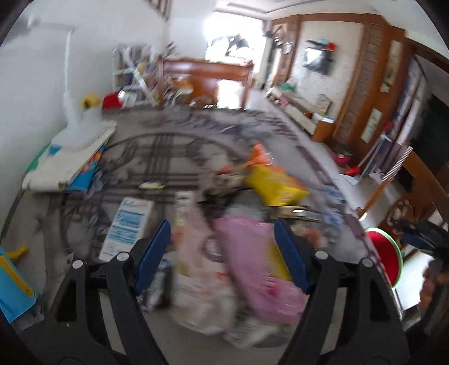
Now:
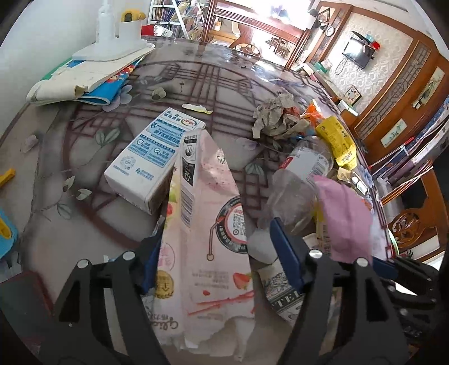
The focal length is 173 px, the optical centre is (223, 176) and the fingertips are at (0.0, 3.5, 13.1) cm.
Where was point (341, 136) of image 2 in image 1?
[265, 185]
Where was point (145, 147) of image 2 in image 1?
[118, 234]
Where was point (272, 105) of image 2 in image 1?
[207, 170]
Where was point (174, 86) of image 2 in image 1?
[133, 167]
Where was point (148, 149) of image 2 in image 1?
[121, 235]
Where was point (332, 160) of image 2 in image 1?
[264, 206]
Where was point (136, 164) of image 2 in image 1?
[116, 247]
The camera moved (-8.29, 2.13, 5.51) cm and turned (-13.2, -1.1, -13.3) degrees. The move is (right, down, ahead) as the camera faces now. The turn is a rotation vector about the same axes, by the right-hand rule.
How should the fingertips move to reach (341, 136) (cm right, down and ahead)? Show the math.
In image 1: (265, 185)
Lens distortion: too large to triangulate
Depth ≈ 18.4 cm
Right of the camera ≈ 15.5 cm
Down from the camera ≈ -5.1 cm
From the fingertips = (right, down, depth) - fingertips = (15.5, -5.1, 18.4) - (0.0, 3.5, 13.1) = (15.5, -8.6, 5.3) cm
Would the fingertips close on that exact spot? no
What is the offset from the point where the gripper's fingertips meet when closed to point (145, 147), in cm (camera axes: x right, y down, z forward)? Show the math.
In image 1: (118, 234)
Lens distortion: too large to triangulate
Depth ≈ 14.8 cm
Right of the camera ≈ -7.3 cm
Down from the camera ≈ -2.7 cm
From the fingertips = (right, down, depth) - fingertips = (-7.3, -2.7, 14.8) - (0.0, 3.5, 13.1) = (-7.3, -6.2, 1.7) cm
Would the fingertips close on that exact spot? no
